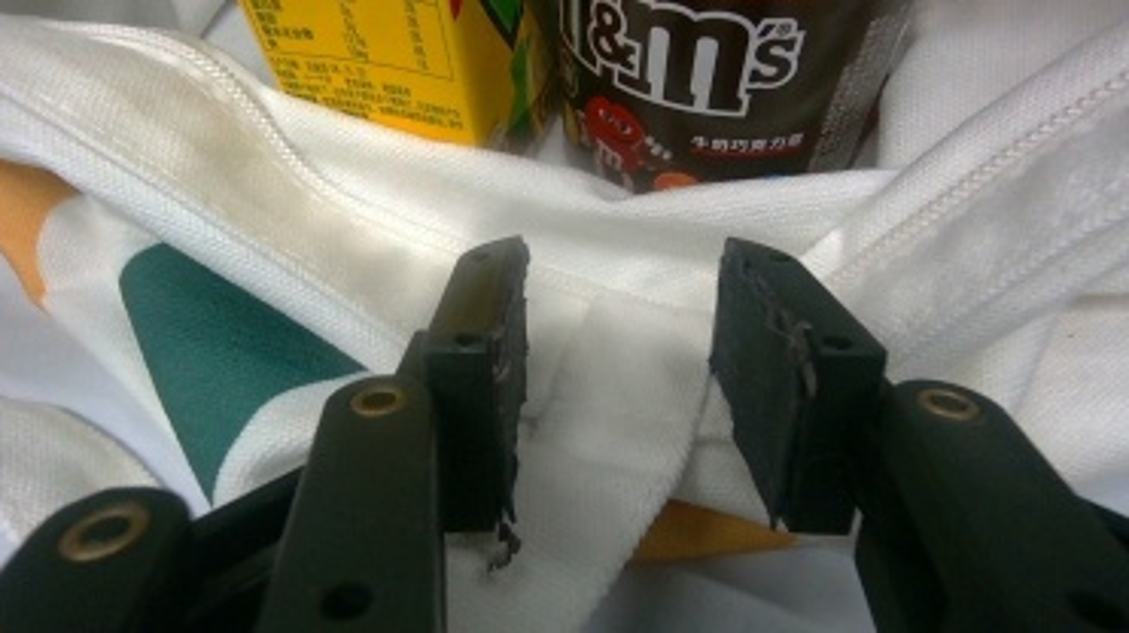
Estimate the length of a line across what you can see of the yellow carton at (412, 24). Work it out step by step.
Physical span ≈ 5.0 cm
Edges: (251, 24), (534, 24)
Span in pixels = 534 - 251 = 283 px
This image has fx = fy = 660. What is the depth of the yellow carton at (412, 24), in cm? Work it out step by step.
Depth = focal length * physical span / span in pixels = 660 * 5.0 / 283 = 11.7 cm
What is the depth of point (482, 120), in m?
0.12
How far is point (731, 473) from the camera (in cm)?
9.2
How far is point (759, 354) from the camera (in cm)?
7.9
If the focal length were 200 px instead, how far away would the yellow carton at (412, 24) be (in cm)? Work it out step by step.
Depth = focal length * physical span / span in pixels = 200 * 5.0 / 283 = 3.5 cm
